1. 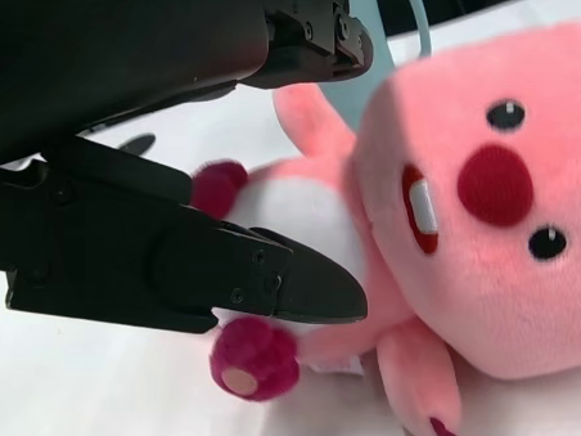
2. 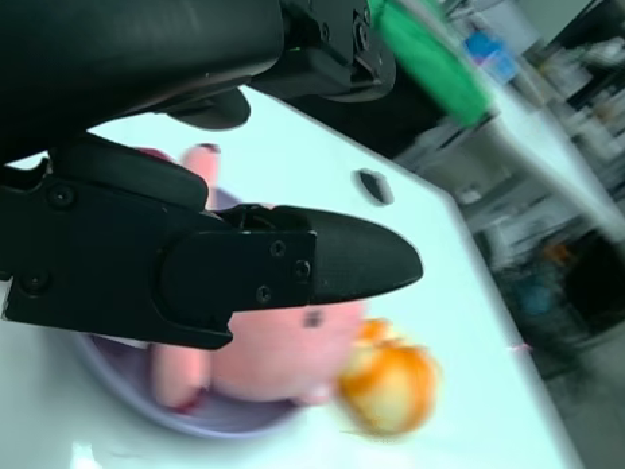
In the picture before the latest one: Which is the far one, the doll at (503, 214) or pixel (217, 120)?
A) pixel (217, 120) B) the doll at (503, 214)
A
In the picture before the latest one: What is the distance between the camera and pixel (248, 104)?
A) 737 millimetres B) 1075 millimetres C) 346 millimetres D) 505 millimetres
D
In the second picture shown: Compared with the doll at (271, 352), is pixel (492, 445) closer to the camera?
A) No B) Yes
A
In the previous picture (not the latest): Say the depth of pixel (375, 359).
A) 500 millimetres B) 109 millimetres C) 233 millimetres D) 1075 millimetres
C
